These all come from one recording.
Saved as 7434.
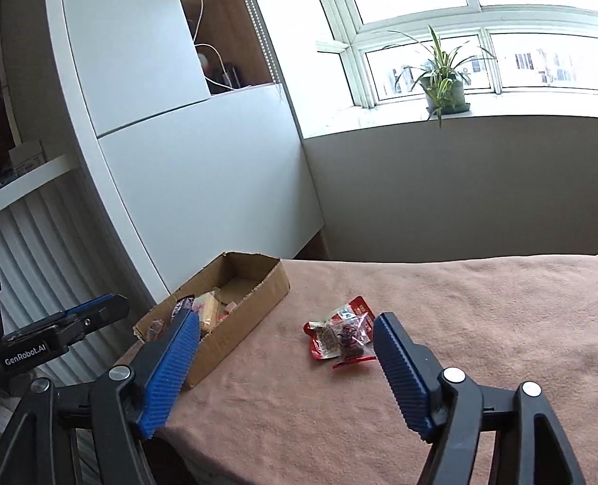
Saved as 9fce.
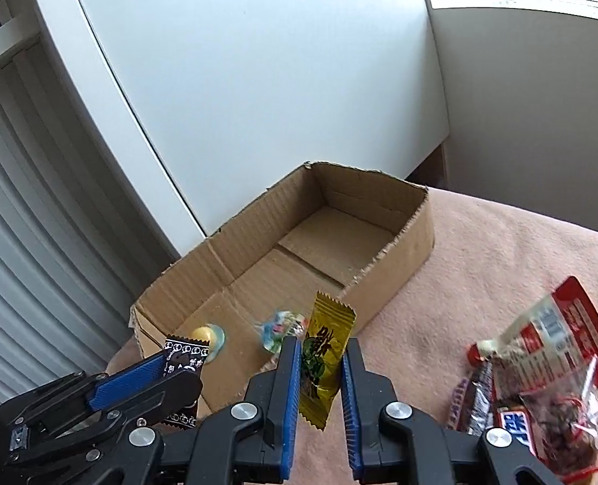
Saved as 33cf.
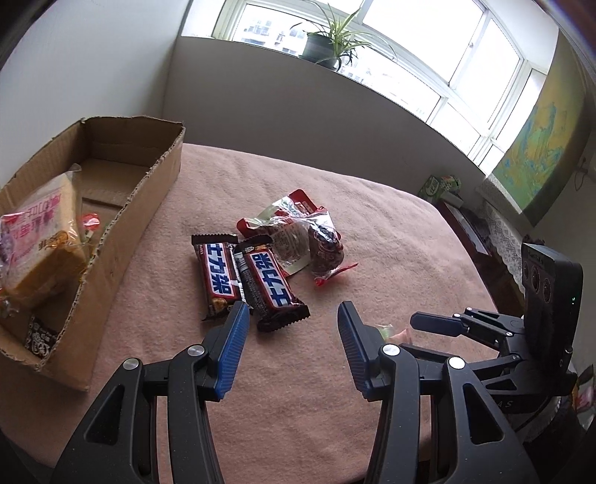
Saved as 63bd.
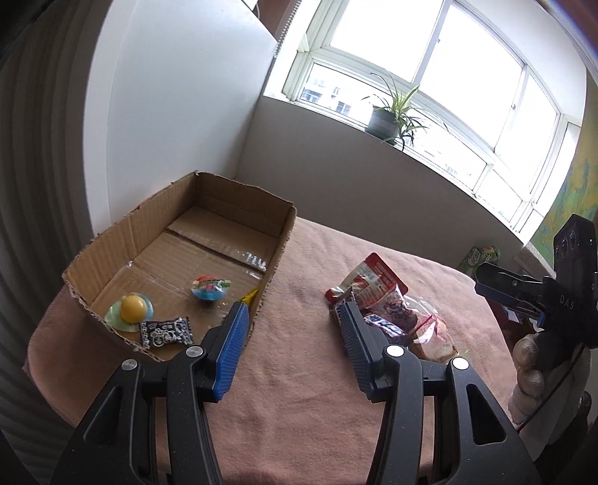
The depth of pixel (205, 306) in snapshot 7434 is 18 inches.
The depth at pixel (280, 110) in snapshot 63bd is 26 inches.
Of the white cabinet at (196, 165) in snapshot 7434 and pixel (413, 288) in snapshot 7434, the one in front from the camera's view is pixel (413, 288) in snapshot 7434.
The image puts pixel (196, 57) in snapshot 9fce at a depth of 11 inches.
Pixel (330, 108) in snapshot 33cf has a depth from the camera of 25 inches.
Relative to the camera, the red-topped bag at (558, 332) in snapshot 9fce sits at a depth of 6 inches.
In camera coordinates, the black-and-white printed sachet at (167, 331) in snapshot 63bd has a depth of 7 inches.
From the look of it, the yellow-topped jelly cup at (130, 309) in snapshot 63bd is 7 inches from the camera.
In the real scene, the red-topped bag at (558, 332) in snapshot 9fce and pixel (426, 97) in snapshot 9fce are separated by 22 inches, point to point.
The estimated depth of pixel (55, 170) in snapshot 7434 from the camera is 15 inches.
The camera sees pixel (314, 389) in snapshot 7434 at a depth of 13 inches.
